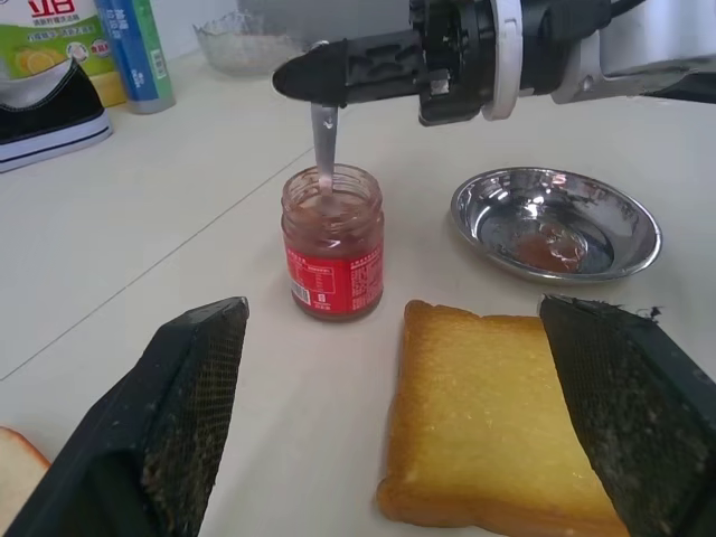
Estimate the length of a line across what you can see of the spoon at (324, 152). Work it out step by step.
True span ≈ 4.6 cm
Edges: (324, 106), (324, 195)
Span in pixels = 195 - 106 = 89 px
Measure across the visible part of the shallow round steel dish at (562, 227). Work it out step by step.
True span ≈ 13.5 cm
Edges: (451, 204), (660, 248)
Span in pixels = √((660 - 451)² + (248 - 204)²) = 214 px
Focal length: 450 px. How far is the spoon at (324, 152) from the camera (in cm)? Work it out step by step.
Distance from the camera = focal length × true span / span in pixels = 450 × 4.6 / 89 = 23.3 cm
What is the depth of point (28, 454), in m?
0.19
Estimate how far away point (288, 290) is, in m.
0.29
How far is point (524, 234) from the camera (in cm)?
32.2
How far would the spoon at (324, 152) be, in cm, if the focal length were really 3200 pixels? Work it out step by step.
Distance from the camera = focal length × true span / span in pixels = 3200 × 4.6 / 89 = 165.4 cm
